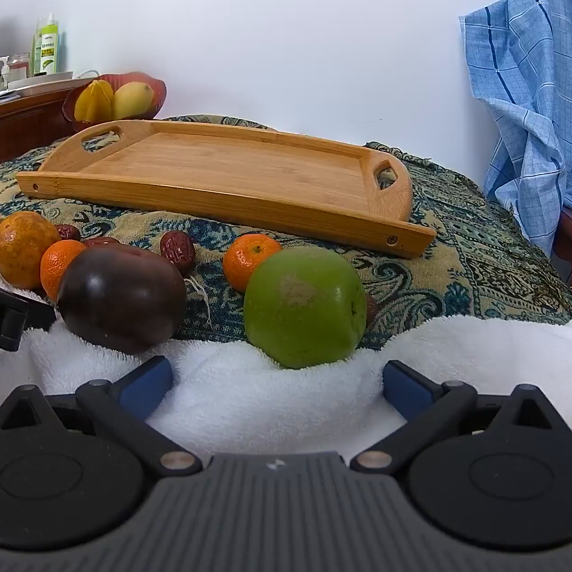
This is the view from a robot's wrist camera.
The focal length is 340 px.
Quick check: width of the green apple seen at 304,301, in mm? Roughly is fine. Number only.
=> 55
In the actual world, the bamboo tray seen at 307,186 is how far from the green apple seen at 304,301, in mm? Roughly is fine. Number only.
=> 200
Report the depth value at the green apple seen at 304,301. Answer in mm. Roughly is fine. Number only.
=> 136
